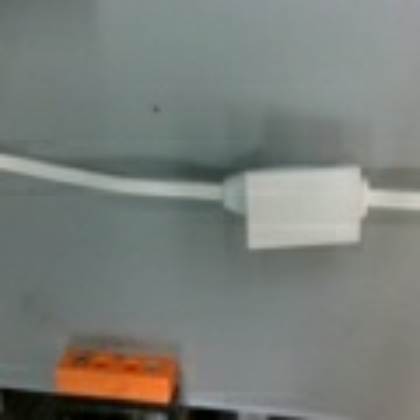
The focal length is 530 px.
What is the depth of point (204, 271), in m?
0.247
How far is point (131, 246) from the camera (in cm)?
24.8
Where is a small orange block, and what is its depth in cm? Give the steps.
Position in the image: (106, 376)
Edge pixels: (57, 369), (176, 382)
Size in the image = sqrt((176 - 57)^2 + (382 - 369)^2) = 120 px
Physical size: about 5.9 cm
Depth = focal length * physical size / size in the image = 530 * 5.9 / 120 = 26.1 cm
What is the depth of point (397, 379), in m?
0.251
